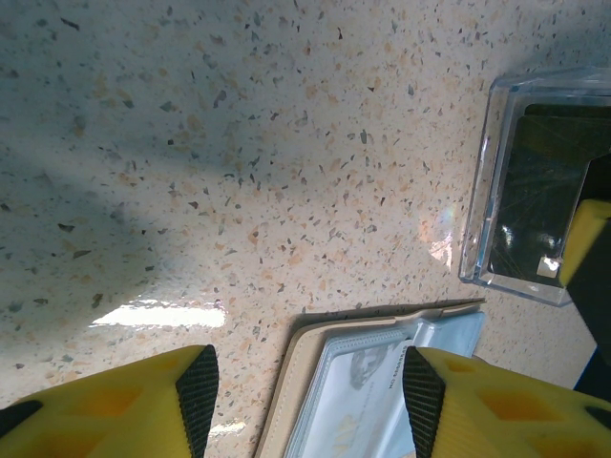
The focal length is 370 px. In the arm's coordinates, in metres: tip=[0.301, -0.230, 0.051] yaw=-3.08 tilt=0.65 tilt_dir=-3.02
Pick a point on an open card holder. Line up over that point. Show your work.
Open card holder: pixel (382, 383)
Where the gripper would land: (237, 291)
Gap right in the image ≈ 0.065 m
Gap up in the image ≈ -0.073 m
Image right, in the arm's axes = (cos(yaw), sin(yaw)) = (cos(-3.08), sin(-3.08)) = (-0.998, -0.062)
Image up, in the arm's axes = (-sin(yaw), cos(yaw)) = (0.062, -0.998)
Move = gap right * image right + gap up * image up = 0.065 * (-0.998, -0.062) + (-0.073) * (0.062, -0.998) = (-0.069, 0.069) m
Goal = tip + move = (0.301, -0.230) + (-0.069, 0.069) = (0.232, -0.161) m
Length of the move = sqrt((-0.069)^2 + 0.069^2) = 0.098 m
Lined up before the move (within 0.02 m)? 0.098 >= 0.02, so no
